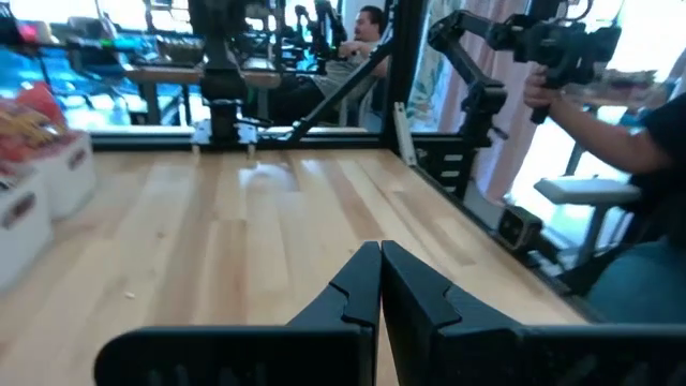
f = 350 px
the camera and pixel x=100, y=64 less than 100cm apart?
Nope.

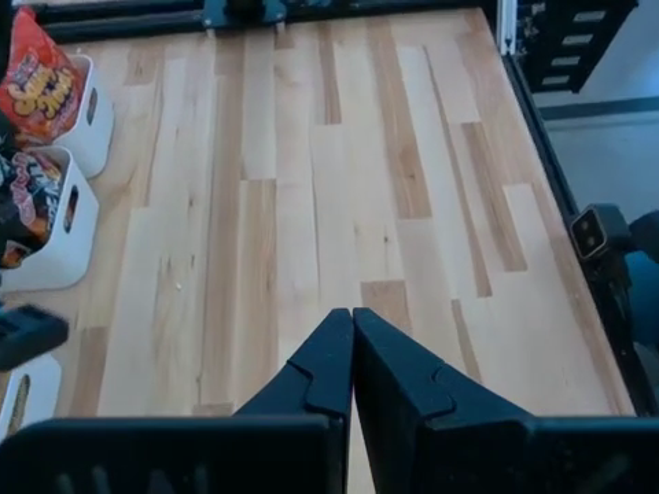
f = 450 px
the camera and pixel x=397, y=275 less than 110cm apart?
Yep.

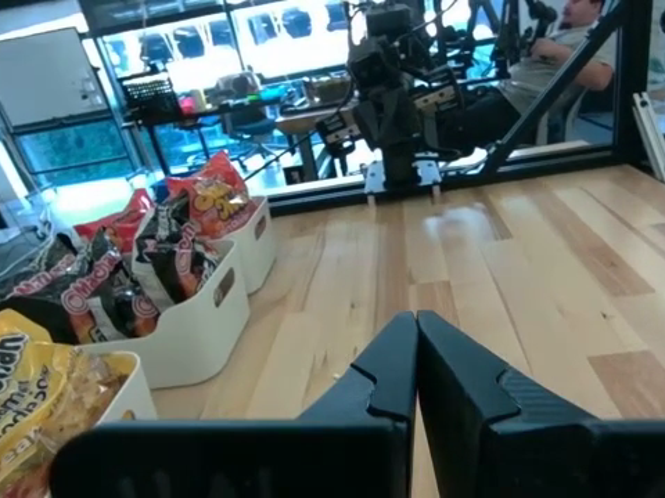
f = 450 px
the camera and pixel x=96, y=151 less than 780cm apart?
Yep.

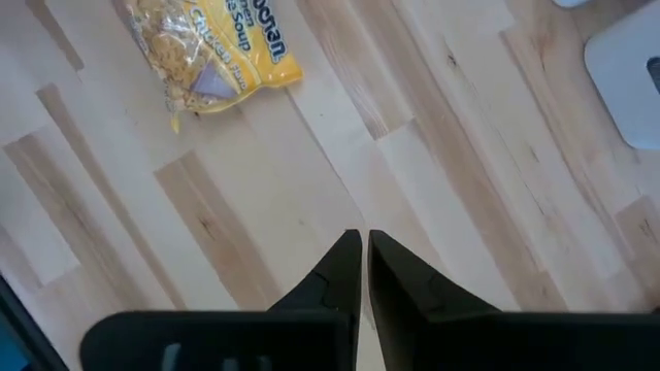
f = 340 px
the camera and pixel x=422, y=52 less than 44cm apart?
Yep.

